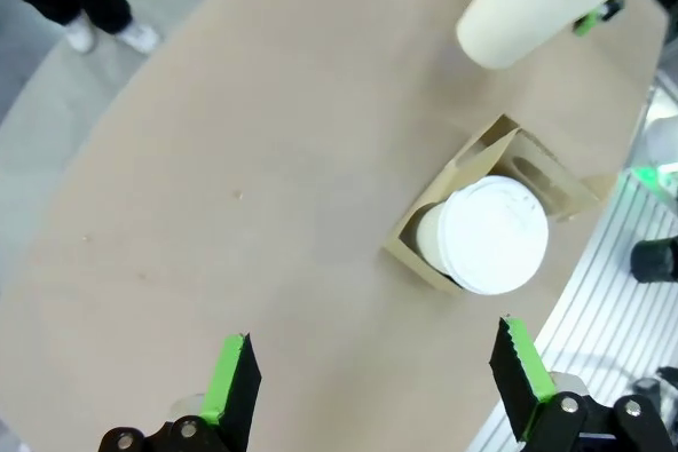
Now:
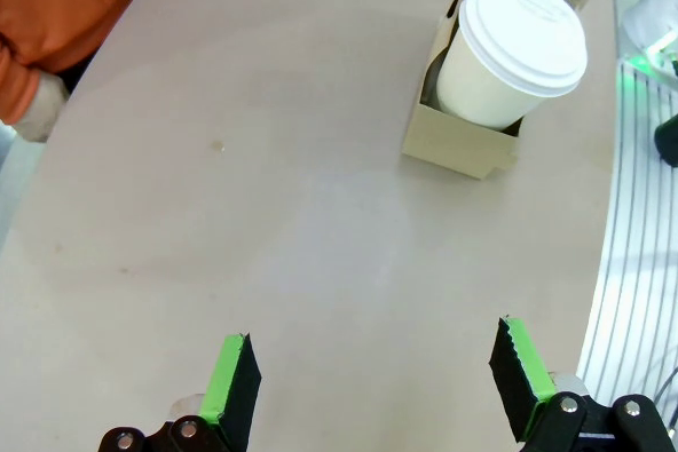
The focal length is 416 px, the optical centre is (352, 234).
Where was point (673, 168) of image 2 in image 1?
[639, 283]
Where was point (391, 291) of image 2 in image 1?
[347, 353]
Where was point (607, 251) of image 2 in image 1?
[547, 342]
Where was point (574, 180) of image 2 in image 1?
[523, 300]
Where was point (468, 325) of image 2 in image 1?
[398, 392]
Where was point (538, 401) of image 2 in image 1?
on the gripper
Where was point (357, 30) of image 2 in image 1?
[386, 119]
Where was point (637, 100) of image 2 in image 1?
[630, 211]
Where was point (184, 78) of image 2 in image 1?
[225, 123]
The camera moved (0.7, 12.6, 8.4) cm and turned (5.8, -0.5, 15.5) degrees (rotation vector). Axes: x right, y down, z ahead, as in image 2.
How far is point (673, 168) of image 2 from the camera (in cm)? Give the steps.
Same point in image 1: (639, 283)
Lens distortion: too large to triangulate
Depth ≈ 57.7 cm
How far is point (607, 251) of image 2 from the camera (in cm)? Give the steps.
Same point in image 1: (547, 342)
Lens distortion: too large to triangulate
Depth ≈ 53.2 cm
